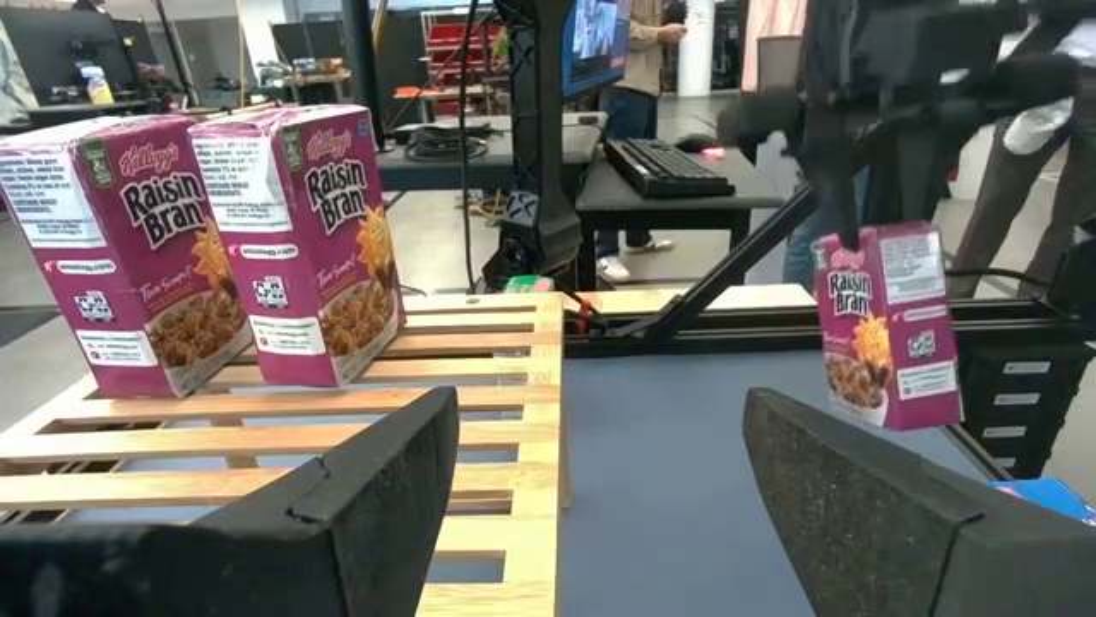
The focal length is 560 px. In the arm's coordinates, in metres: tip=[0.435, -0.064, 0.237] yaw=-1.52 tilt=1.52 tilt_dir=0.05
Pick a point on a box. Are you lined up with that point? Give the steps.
Box: pixel (884, 343)
Spot straight below the gripper: below the image
Offset right in the image ≈ 0.179 m
Offset up in the image ≈ 0.195 m
Image right, in the arm's axes = (cos(yaw), sin(yaw)) = (cos(-1.52), sin(-1.52)) = (0.051, -0.999)
Image up, in the arm's axes = (-sin(yaw), cos(yaw)) = (0.999, 0.051)
Move = offset right * image right + offset up * image up = 0.179 * (0.051, -0.999) + 0.195 * (0.999, 0.051) = (0.204, -0.169) m
Target = tip + move = (0.435, -0.064) + (0.204, -0.169) = (0.639, -0.233) m
Distance to move = sqrt(0.204^2 + (-0.169)^2) = 0.265 m
Lined up (within 0.02 m)? 0.265 >= 0.02, so no
